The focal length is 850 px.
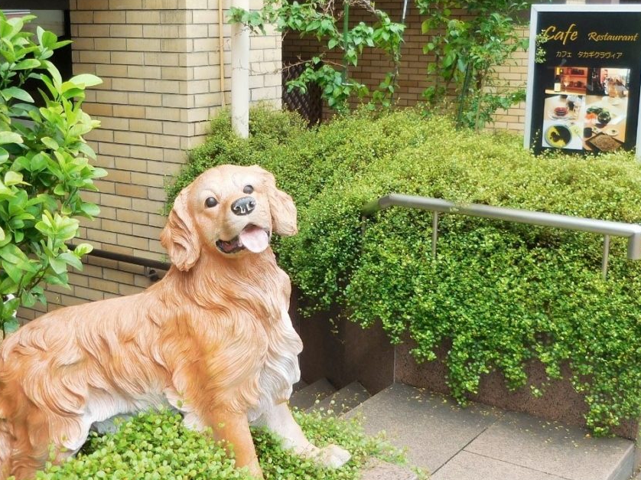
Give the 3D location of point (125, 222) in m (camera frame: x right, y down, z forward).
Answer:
(-1.53, -0.14, 6.68)

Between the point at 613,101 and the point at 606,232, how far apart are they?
2.34m

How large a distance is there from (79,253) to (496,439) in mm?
2568

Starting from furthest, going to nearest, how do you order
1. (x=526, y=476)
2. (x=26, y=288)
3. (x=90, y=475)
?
(x=526, y=476) > (x=26, y=288) > (x=90, y=475)

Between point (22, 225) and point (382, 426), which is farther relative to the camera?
point (382, 426)

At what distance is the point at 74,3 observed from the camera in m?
6.59

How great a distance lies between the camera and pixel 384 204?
5.09m

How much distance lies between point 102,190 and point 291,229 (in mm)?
4020

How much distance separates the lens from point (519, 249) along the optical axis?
4819 mm

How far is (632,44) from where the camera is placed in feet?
20.5

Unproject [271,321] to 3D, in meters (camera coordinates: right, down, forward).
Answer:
(-0.18, 0.29, 3.03)

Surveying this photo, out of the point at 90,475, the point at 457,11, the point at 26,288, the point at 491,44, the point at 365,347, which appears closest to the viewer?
the point at 90,475

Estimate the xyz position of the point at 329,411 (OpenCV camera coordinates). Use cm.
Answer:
(4, 74, 370)

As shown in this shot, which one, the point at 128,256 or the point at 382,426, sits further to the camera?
the point at 128,256

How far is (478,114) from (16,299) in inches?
193

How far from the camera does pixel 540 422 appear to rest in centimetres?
491

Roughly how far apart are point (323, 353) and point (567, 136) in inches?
99.5

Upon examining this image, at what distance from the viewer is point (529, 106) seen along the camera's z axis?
6.68 metres

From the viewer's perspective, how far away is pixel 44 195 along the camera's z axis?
130 inches

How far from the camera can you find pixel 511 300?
15.4ft

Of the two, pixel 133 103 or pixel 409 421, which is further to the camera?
pixel 133 103

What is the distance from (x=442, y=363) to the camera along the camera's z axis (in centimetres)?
523

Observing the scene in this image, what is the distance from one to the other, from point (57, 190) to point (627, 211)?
305 cm
